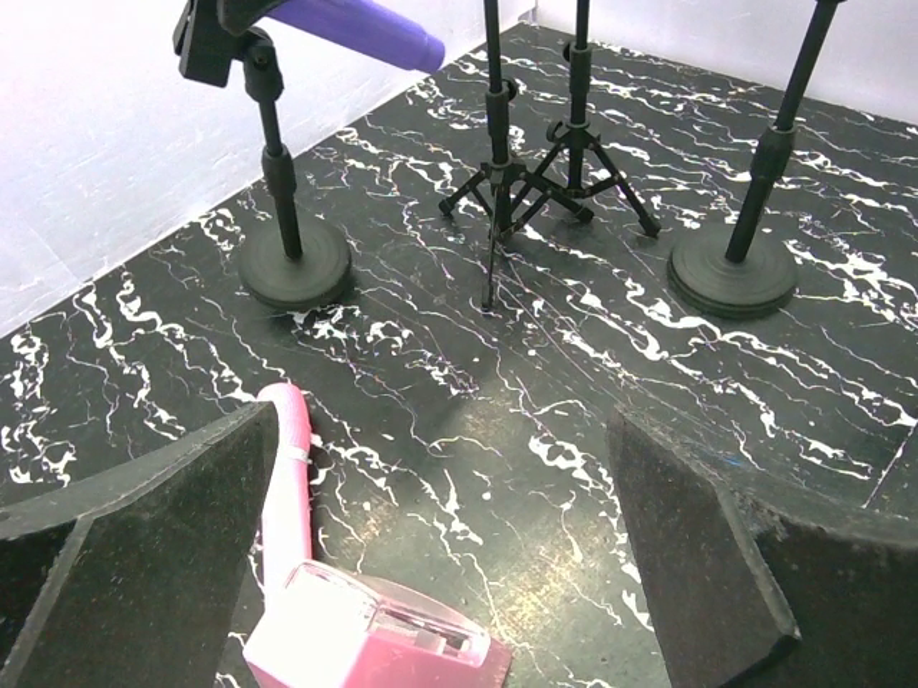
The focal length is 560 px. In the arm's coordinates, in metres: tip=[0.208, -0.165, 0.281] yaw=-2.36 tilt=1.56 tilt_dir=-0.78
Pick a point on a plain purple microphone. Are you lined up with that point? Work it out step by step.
Plain purple microphone: at (365, 27)
Going straight down, the gripper lands at: (495, 641)
Gap right in the image ≈ -0.056 m
Gap up in the image ≈ 0.303 m
Image right, in the arm's axes = (cos(yaw), sin(yaw)) = (cos(-2.36), sin(-2.36)) = (-0.710, -0.704)
Image up, in the arm's axes = (-sin(yaw), cos(yaw)) = (0.704, -0.710)
Move = gap right · image right + gap up · image up = -0.056 · (-0.710, -0.704) + 0.303 · (0.704, -0.710) = (0.253, -0.176) m
Target = tip + move = (0.208, -0.165) + (0.253, -0.176) = (0.461, -0.341) m
Length of the move = √(0.253² + (-0.176)²) = 0.308 m
Lined up (within 0.02 m)? 0.308 ≥ 0.02, so no
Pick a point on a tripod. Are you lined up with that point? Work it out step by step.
Tripod: at (505, 171)
Going straight down, the gripper lands at: (495, 641)
Gap right in the image ≈ 0.030 m
Gap up in the image ≈ 0.354 m
Image right, in the arm's axes = (cos(yaw), sin(yaw)) = (cos(-2.36), sin(-2.36)) = (-0.710, -0.704)
Image up, in the arm's axes = (-sin(yaw), cos(yaw)) = (0.704, -0.710)
Move = gap right · image right + gap up · image up = 0.030 · (-0.710, -0.704) + 0.354 · (0.704, -0.710) = (0.228, -0.272) m
Target = tip + move = (0.208, -0.165) + (0.228, -0.272) = (0.436, -0.437) m
Length of the move = √(0.228² + (-0.272)²) = 0.355 m
Lined up (within 0.02 m)? 0.355 ≥ 0.02, so no
